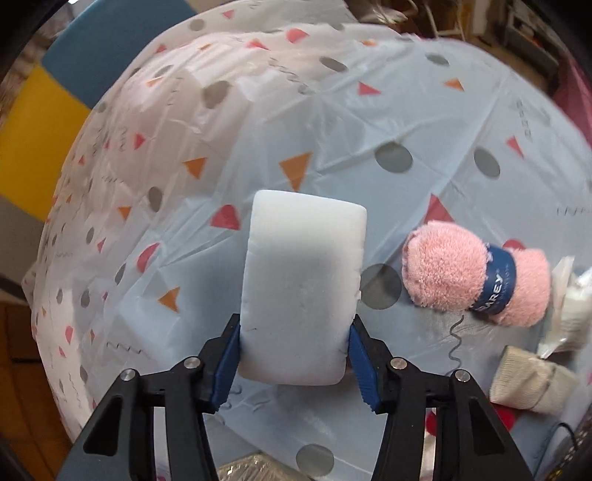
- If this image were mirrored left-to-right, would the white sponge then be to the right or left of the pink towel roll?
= right
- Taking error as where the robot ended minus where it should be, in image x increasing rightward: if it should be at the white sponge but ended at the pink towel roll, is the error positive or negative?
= positive
